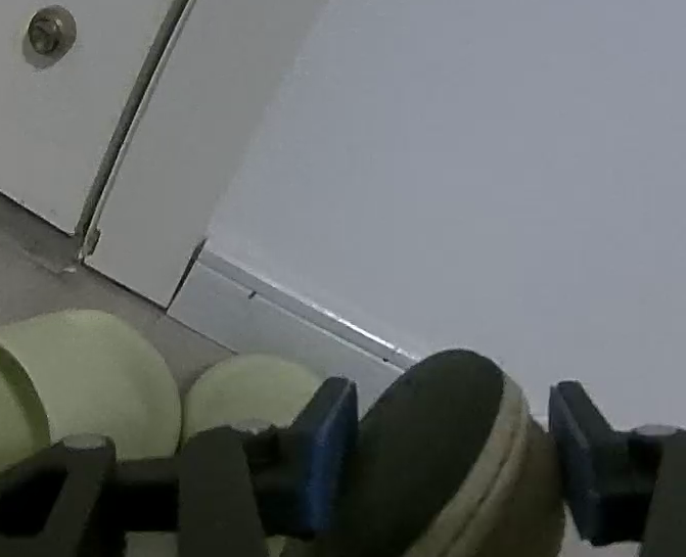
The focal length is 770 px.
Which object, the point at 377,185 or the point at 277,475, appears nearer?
the point at 277,475

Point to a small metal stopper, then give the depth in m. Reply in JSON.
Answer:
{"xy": [52, 31], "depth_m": 0.422}

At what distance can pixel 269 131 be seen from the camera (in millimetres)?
440

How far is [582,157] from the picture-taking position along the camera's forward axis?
1.385 feet

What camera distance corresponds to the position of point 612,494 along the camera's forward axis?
0.322 ft

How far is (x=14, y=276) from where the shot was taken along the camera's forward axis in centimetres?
46.0

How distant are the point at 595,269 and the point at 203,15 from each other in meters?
0.280

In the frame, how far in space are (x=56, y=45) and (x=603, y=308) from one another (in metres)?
0.380

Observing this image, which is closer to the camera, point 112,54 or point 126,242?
point 112,54

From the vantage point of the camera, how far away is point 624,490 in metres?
0.098

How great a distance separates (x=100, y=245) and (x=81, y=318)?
0.350 feet

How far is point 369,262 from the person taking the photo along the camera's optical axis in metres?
0.477

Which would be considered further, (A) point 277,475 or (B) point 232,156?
(B) point 232,156

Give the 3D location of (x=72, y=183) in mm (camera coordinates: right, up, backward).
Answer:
(-177, 58, -474)

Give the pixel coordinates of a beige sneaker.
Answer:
[453, 484]

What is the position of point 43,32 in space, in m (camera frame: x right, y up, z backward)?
(-0.186, 0.143, -0.423)

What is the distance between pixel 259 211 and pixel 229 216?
20 millimetres

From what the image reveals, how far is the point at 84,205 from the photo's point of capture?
1.583 ft

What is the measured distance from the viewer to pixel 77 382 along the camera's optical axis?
0.334 metres
